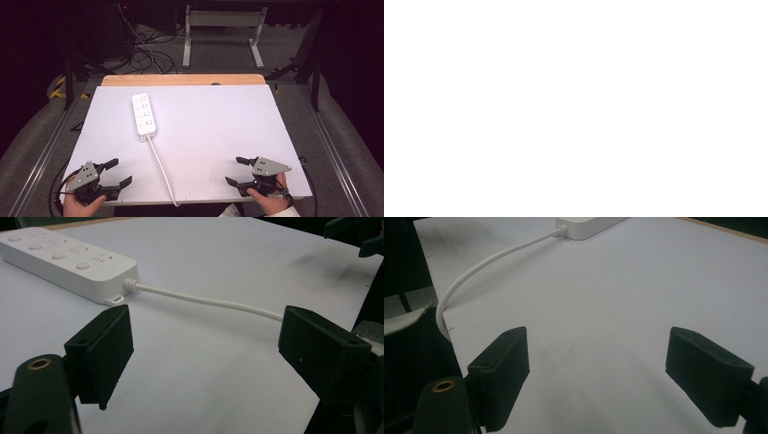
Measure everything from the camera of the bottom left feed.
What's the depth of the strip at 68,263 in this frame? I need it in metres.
Roughly 0.233m.
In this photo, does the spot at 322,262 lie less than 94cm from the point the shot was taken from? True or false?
true
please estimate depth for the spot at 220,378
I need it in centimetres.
17.0cm from the camera.
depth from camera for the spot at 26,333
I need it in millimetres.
Close to 188mm.
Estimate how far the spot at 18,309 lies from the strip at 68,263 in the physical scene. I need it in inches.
~2.9in
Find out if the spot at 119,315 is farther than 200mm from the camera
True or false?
false
